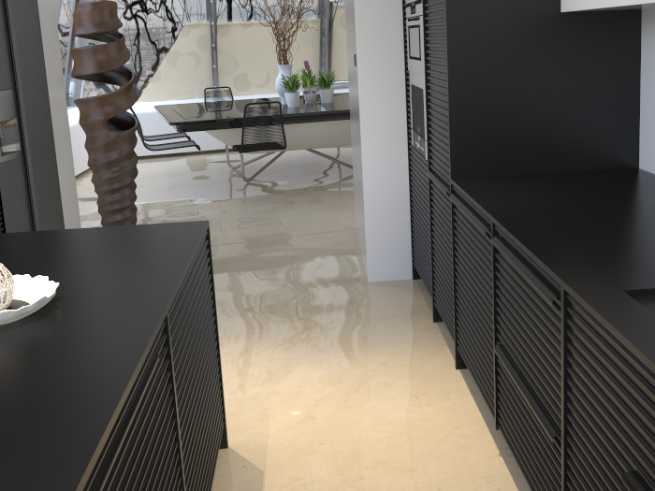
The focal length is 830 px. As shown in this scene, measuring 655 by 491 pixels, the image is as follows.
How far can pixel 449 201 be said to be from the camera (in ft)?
11.8

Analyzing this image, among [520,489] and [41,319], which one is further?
[520,489]

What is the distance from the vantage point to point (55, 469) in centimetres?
127

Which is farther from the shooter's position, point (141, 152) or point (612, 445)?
point (141, 152)

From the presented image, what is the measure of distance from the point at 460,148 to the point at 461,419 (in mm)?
1098

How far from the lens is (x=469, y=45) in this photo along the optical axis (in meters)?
3.33

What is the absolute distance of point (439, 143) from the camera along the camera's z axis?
3.77 metres

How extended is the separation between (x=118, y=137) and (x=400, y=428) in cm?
422

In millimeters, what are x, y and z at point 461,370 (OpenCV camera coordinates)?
(591, 550, 3656)

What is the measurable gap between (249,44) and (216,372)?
8987 mm

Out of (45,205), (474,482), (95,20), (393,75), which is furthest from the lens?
(95,20)

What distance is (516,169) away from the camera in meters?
3.46

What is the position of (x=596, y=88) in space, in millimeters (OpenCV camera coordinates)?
(1125, -656, 3389)

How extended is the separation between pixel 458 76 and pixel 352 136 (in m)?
2.76

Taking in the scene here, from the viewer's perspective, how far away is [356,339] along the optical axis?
4104 mm

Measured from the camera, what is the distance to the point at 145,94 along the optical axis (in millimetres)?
11304

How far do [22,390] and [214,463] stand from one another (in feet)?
4.28

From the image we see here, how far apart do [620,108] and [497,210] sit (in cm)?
101

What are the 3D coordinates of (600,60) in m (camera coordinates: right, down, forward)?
(1.13, -0.77, 3.36)

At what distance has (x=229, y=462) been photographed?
9.89ft

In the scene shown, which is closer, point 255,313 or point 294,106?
point 255,313

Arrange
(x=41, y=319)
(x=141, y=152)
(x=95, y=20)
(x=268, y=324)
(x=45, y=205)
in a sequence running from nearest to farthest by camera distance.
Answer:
(x=41, y=319) → (x=268, y=324) → (x=45, y=205) → (x=95, y=20) → (x=141, y=152)

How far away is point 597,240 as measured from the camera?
2343mm
